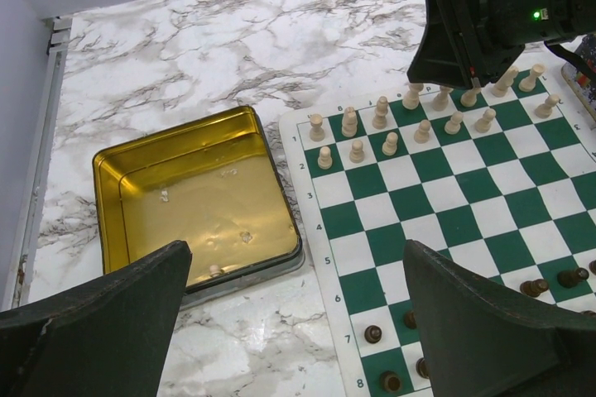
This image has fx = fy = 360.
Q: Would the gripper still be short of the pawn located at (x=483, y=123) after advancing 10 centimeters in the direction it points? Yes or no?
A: Yes
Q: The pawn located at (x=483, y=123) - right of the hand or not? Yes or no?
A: Yes
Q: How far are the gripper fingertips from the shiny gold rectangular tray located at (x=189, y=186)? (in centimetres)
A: 27.8 centimeters
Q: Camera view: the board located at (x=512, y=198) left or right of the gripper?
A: Right
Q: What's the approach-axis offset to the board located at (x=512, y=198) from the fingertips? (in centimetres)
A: 15.6 centimeters
